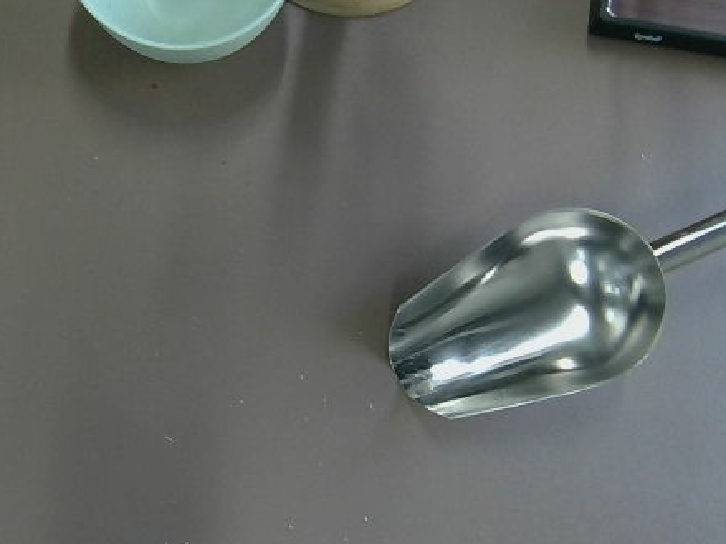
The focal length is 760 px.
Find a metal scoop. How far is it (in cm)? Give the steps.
Position in the image: (548, 311)
Edge pixels: (556, 212), (632, 364)
Span in the image = √((632 - 556)² + (364 - 212)²) = 170 px
Actual span ≈ 9.2 cm
Distance = focal length · actual span / span in the image = 760 · 9.2 / 170 = 41.1 cm
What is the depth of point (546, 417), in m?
0.44
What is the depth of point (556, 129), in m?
0.47
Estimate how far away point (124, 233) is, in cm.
45.9
